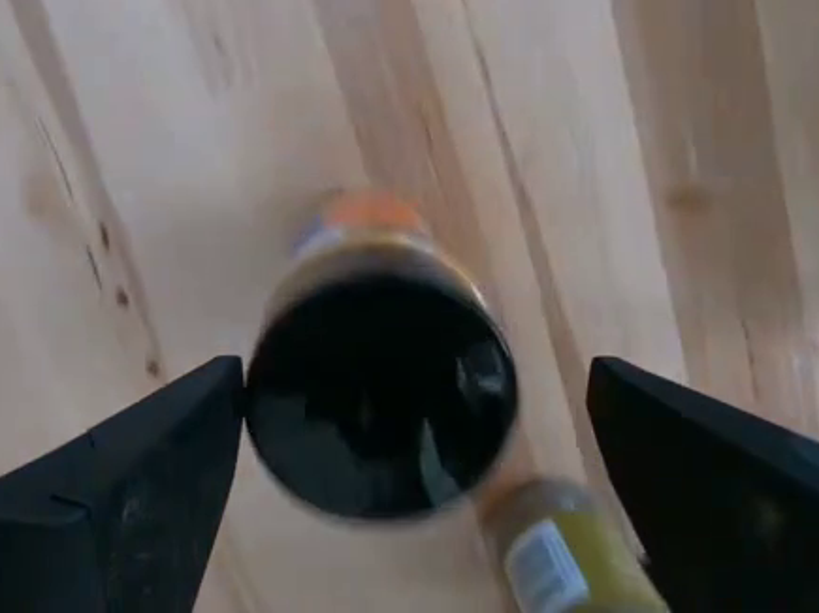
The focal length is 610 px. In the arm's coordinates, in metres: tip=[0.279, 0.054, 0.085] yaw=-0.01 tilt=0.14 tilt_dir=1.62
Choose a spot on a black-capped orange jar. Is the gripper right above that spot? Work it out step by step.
Black-capped orange jar: pixel (381, 378)
Going straight down, the gripper lands at: (421, 380)
Offset right in the image ≈ -0.008 m
Offset up in the image ≈ 0.003 m
Image right, in the arm's axes = (cos(yaw), sin(yaw)) = (cos(-0.01), sin(-0.01)) = (1.000, -0.010)
Image up, in the arm's axes = (-sin(yaw), cos(yaw)) = (0.010, 1.000)
Move = offset right × image right + offset up × image up = -0.008 × (1.000, -0.010) + 0.003 × (0.010, 1.000) = (-0.008, 0.003) m
Goal = tip + move = (0.279, 0.054) + (-0.008, 0.003) = (0.271, 0.057) m
Length of the move = √((-0.008)² + 0.003²) = 0.009 m
Lined up (within 0.02 m)? 0.009 < 0.02, so yes
